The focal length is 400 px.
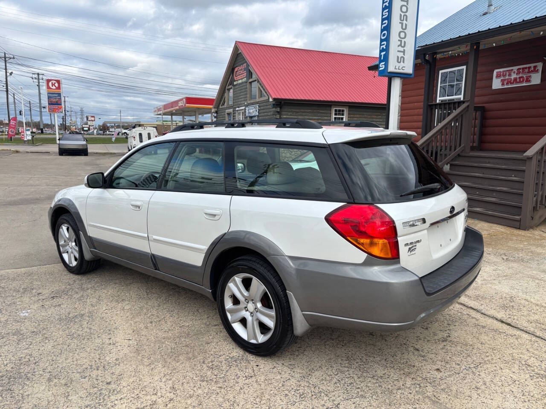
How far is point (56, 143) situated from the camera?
1890 inches

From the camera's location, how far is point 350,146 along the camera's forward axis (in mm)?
2629

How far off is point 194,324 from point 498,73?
9.75 m

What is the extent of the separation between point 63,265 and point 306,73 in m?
20.0

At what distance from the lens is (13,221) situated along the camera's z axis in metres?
7.28

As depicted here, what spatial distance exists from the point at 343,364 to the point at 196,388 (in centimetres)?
103

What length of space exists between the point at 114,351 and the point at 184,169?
5.00 feet

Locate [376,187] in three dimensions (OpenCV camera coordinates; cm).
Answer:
(65, -11, 252)

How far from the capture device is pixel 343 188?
2492mm

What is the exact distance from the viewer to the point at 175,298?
13.0 feet

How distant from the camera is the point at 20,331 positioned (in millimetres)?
3273

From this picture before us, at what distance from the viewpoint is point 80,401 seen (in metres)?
2.45

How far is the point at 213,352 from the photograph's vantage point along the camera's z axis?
2996 millimetres

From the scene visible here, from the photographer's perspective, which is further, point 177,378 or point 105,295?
point 105,295

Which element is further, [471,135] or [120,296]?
[471,135]

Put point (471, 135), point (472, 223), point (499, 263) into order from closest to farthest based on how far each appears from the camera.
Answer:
point (499, 263), point (472, 223), point (471, 135)

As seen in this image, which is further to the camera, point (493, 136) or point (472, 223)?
point (493, 136)

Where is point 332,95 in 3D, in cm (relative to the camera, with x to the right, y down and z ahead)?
(313, -578, 2133)

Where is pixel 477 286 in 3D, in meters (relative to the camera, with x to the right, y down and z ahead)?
(2.15, 0.86, 4.23)

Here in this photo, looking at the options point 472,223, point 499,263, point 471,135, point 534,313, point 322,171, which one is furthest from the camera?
point 471,135

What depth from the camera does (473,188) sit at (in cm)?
762

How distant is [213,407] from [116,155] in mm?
28236

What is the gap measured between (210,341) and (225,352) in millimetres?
207
